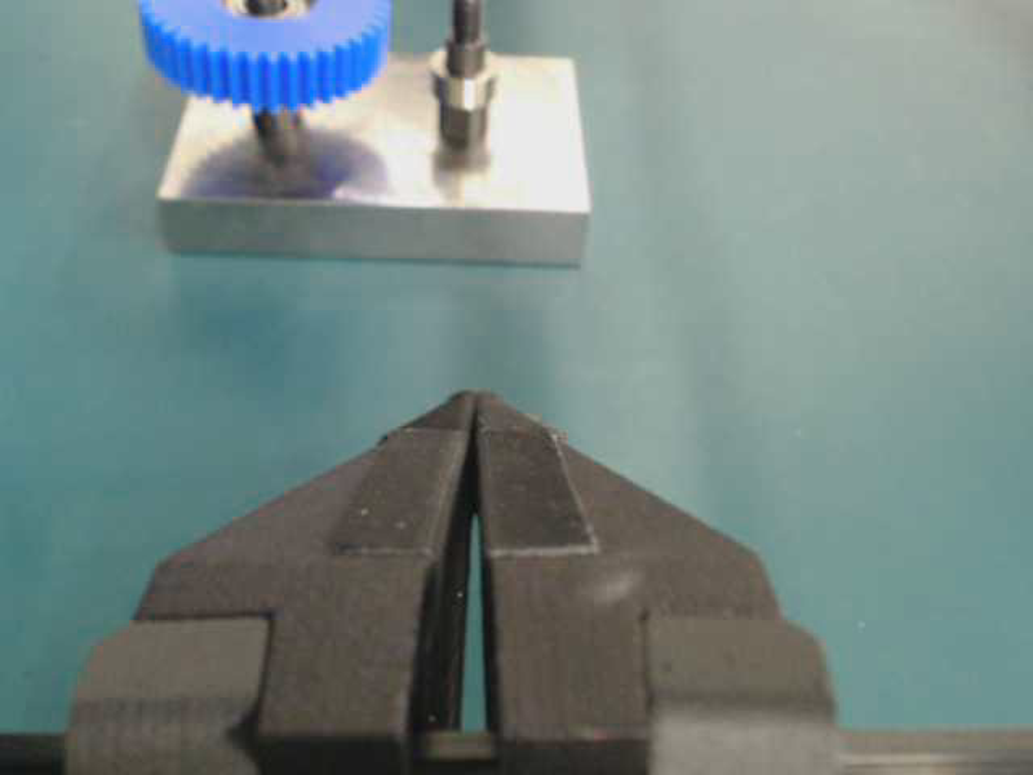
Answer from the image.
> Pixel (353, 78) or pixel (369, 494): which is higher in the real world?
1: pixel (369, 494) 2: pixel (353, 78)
1: pixel (369, 494)
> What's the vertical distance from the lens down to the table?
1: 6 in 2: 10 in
2: 10 in
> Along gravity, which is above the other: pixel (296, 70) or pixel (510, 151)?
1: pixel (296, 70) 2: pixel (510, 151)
1: pixel (296, 70)
